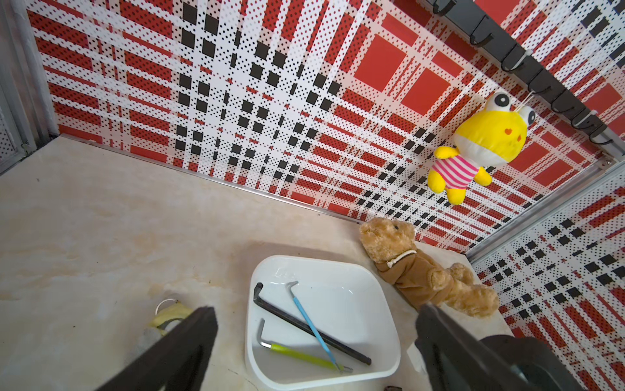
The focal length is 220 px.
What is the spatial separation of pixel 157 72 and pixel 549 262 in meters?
1.057

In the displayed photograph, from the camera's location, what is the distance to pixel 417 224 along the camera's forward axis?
71.8 centimetres

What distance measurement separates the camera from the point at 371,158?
546 millimetres

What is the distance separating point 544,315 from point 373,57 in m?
0.805

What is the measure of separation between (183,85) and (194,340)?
1.447ft

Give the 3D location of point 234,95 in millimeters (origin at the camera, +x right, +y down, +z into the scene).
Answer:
(-153, -175, 419)

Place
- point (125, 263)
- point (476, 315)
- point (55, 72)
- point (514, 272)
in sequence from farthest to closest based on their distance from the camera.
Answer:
point (514, 272) → point (476, 315) → point (55, 72) → point (125, 263)

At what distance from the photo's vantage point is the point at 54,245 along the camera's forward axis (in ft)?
0.968

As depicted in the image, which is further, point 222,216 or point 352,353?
point 222,216

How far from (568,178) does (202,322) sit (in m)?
0.935

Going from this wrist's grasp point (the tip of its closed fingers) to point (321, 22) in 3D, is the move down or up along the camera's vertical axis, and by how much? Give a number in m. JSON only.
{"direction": "up", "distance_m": 0.307}

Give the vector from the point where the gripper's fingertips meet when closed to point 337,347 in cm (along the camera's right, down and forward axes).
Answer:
(3.8, 19.5, 27.7)

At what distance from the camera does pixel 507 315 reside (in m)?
0.692

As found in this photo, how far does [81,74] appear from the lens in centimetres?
37.2

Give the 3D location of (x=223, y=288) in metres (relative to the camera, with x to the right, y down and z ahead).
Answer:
(-0.148, 0.145, 0.355)

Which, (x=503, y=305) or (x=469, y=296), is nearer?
(x=469, y=296)

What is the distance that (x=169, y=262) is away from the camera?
0.345 meters

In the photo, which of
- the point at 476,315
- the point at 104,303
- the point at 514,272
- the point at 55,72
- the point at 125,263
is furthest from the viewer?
the point at 514,272

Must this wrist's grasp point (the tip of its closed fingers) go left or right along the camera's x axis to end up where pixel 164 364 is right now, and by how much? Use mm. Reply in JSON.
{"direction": "left", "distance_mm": 46}

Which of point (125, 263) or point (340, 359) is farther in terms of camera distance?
point (340, 359)

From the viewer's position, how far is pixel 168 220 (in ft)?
1.277

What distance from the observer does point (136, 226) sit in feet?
1.174

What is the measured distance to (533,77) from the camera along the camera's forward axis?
38.8 cm

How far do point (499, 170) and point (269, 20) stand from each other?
2.124ft

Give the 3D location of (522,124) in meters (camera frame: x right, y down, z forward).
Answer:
(0.379, -0.117, 0.398)

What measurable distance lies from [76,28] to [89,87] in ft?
0.290

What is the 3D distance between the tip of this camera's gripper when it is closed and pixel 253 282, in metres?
0.264
